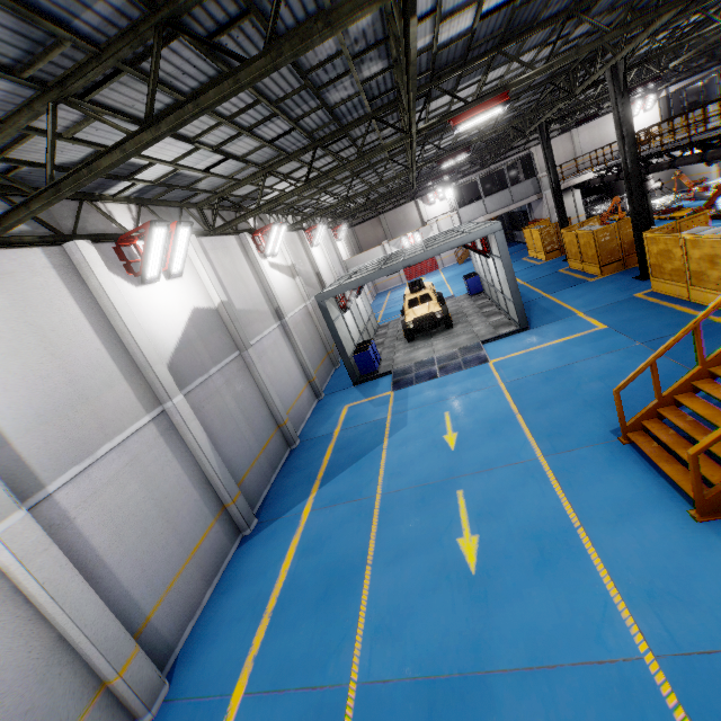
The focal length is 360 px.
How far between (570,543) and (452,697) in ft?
9.68

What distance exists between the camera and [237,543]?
30.7 feet

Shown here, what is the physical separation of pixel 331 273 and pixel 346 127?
15.7 metres

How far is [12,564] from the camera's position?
16.5ft

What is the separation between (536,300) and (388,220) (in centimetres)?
2631

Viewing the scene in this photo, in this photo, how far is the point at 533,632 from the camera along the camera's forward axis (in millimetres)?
5020

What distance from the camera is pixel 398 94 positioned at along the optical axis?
9.79 m

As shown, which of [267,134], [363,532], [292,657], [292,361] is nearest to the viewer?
[292,657]

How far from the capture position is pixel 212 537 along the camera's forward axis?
28.4ft

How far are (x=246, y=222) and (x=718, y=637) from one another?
57.8 feet

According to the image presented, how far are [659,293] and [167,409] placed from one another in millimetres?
16700

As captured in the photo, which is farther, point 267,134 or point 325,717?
point 267,134

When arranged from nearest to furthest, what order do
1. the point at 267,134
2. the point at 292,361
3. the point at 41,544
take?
the point at 41,544
the point at 267,134
the point at 292,361

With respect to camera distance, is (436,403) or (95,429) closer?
(95,429)

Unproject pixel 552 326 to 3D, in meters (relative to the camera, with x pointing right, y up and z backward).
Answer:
(7.65, 1.37, -14.35)

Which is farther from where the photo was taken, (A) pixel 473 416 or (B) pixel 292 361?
(B) pixel 292 361

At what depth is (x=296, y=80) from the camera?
7.43 metres

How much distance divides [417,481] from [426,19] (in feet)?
32.3

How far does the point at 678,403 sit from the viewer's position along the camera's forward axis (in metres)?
7.06

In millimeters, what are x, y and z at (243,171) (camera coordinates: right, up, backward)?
(-3722, 6024, -11508)

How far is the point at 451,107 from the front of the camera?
45.8 ft

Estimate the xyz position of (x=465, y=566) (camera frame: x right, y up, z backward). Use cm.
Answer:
(185, -361, -634)

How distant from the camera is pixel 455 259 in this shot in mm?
40781
